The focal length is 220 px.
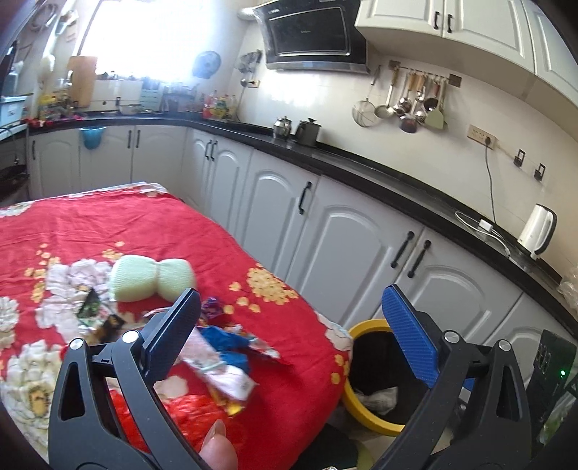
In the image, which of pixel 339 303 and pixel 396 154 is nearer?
pixel 339 303

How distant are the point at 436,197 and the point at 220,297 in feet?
3.534

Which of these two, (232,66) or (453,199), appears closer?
(453,199)

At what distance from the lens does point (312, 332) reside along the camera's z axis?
297 mm

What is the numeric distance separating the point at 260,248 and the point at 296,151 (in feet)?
1.568

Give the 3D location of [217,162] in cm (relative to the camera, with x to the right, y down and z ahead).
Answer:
(-40.7, -38.8, 119.4)

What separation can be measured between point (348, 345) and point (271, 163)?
77.6 centimetres

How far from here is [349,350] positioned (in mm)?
297

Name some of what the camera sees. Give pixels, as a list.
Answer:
- yellow-rimmed bin [365, 416]

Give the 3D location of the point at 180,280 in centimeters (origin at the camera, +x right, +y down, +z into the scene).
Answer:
(-15.0, 6.9, 27.8)

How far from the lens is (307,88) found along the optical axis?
52.20 inches

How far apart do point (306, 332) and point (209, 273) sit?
0.598 ft

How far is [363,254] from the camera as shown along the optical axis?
2.270ft

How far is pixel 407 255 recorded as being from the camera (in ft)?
1.930

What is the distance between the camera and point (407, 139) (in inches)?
38.89

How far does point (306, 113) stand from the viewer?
1376mm

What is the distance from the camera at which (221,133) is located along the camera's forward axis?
1075 mm

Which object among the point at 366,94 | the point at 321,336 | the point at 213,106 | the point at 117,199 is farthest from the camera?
the point at 213,106
